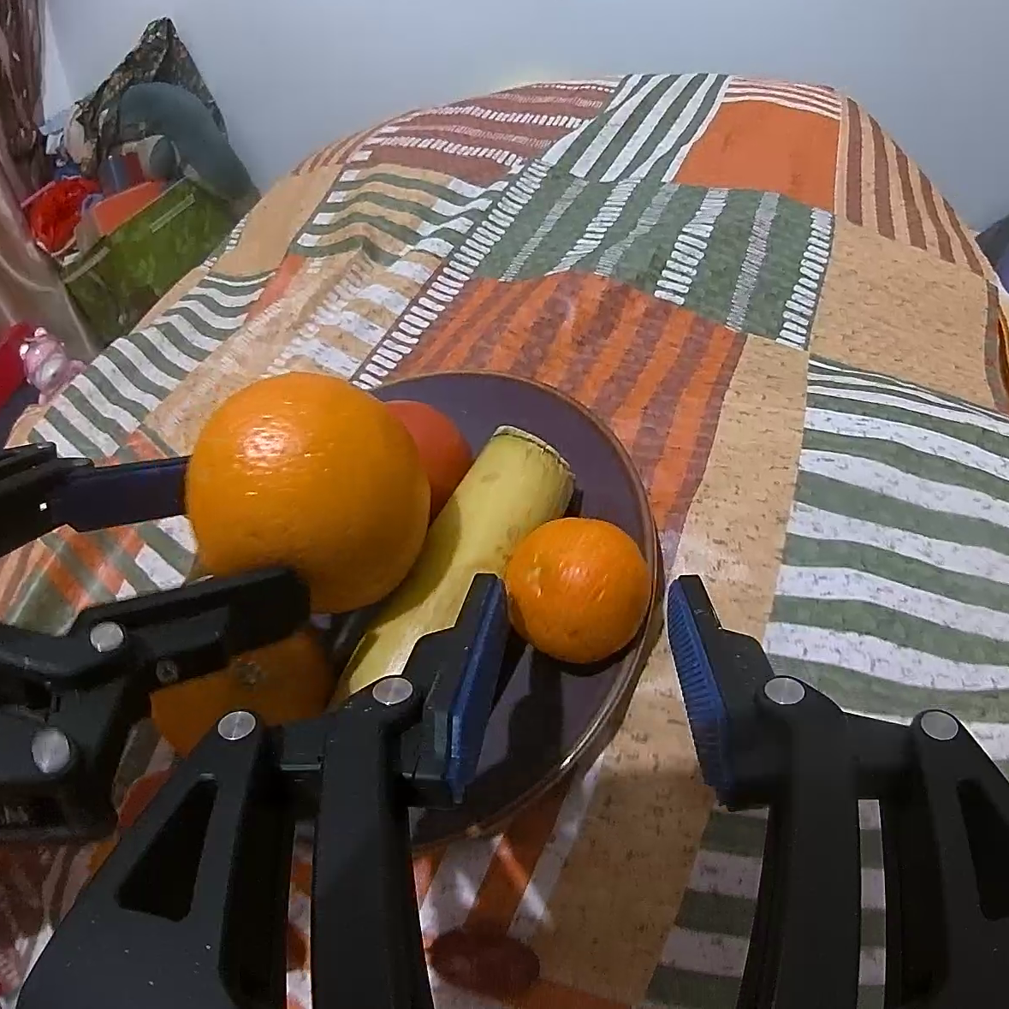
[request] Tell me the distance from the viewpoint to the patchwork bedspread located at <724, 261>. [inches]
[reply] Depth: 10.8 in.
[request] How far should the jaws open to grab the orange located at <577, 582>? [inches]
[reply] Approximately 1.4 in.
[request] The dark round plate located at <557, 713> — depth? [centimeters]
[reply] I'd say 12.7 cm.
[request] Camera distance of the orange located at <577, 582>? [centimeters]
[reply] 12.0 cm.
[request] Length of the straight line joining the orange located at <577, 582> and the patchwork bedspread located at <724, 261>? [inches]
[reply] My estimate is 8.8 in.
